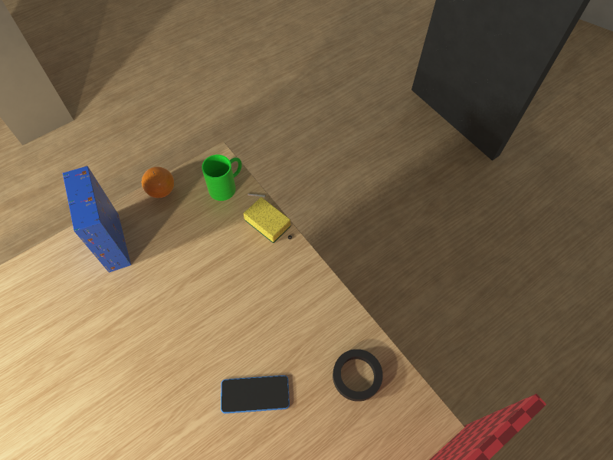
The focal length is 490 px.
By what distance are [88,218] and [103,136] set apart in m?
1.44

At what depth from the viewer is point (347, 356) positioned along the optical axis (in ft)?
3.61

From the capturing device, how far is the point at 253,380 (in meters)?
1.09

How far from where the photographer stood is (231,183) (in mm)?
1280

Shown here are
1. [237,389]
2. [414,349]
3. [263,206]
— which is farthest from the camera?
[414,349]

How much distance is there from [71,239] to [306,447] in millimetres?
774

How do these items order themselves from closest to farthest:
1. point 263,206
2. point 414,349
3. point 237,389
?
point 237,389
point 263,206
point 414,349

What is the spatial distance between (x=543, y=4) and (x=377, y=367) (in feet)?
4.49

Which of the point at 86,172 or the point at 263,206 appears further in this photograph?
the point at 263,206

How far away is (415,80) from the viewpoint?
2.42 metres

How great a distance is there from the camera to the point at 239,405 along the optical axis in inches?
41.77

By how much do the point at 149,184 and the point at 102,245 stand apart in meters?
0.22

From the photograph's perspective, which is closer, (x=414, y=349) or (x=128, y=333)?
(x=128, y=333)

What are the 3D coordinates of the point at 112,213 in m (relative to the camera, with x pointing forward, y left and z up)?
(1.208, 0.477, 0.040)

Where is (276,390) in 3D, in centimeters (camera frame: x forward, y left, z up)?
(107.7, 6.5, -35.2)

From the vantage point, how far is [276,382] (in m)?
1.08

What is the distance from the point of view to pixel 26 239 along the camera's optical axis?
80.88 inches

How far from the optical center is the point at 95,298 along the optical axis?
118.3 cm

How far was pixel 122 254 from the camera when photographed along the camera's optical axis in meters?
1.17

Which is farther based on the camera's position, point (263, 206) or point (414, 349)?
point (414, 349)

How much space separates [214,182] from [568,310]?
1.50m

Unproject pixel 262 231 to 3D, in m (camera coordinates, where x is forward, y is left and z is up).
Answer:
(1.254, 0.112, -0.005)

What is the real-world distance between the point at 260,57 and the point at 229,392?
1.97 metres
